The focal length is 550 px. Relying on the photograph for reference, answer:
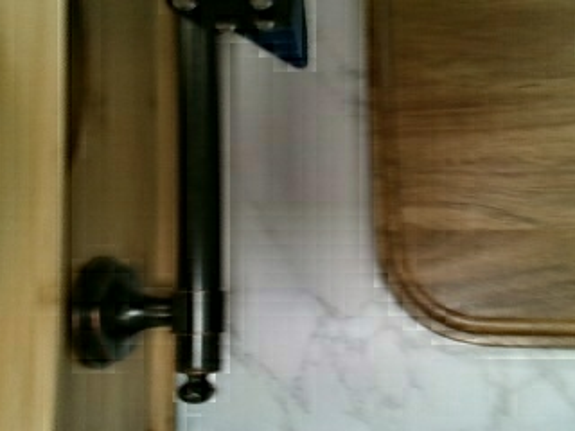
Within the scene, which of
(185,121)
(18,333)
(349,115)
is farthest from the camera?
(349,115)

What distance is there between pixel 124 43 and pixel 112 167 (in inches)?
2.77

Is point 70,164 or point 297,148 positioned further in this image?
point 297,148

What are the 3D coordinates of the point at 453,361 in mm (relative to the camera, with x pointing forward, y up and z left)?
(316, -85, -96)

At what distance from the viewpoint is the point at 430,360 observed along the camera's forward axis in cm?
31.8

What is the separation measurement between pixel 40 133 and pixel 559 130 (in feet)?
0.869

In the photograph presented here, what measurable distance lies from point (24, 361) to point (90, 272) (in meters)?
0.046

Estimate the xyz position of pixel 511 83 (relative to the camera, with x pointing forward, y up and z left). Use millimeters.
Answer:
(313, 77, -130)

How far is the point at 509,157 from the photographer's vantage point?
1.014 feet

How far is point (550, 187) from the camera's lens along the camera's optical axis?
0.303m

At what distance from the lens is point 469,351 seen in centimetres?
31.5

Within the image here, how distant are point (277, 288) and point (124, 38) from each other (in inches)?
6.50

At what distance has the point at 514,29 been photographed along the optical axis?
0.317m

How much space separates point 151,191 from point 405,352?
174 millimetres

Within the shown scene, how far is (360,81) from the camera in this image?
1.135 ft

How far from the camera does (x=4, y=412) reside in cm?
22.0

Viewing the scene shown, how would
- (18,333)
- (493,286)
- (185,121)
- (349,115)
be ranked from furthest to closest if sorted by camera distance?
(349,115) → (493,286) → (185,121) → (18,333)

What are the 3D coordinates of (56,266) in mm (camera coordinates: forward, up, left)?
(225, -20, 90)

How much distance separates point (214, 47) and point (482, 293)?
0.194 metres

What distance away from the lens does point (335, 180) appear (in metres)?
0.341

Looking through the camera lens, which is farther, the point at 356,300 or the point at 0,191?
the point at 356,300

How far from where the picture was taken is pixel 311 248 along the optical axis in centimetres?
34.0

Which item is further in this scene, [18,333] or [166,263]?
[166,263]
